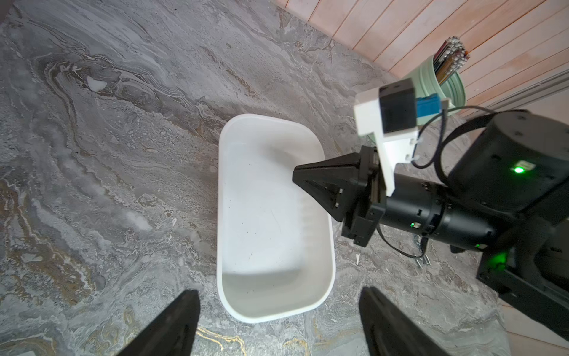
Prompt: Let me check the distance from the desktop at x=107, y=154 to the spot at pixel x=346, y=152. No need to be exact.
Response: About 397 millimeters apart.

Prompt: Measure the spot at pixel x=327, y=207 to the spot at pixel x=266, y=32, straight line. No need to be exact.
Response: Estimated: 363 millimeters.

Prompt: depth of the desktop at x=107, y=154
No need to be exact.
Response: The desktop at x=107, y=154 sits about 248 millimeters away.

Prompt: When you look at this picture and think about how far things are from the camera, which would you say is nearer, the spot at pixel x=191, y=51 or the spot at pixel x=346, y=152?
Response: The nearer one is the spot at pixel x=191, y=51.

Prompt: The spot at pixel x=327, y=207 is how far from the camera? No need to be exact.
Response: The camera is 226 millimeters from the spot at pixel x=327, y=207.

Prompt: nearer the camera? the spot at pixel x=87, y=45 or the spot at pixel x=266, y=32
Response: It's the spot at pixel x=87, y=45.

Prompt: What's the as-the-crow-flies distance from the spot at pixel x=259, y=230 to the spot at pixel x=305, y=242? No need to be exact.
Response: I get 81 millimeters.

